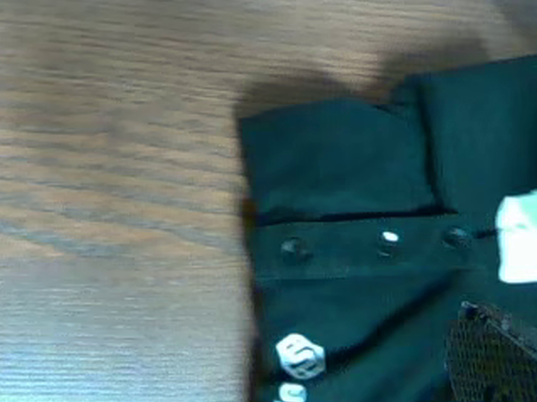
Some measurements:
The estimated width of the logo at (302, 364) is 0.9 inches.
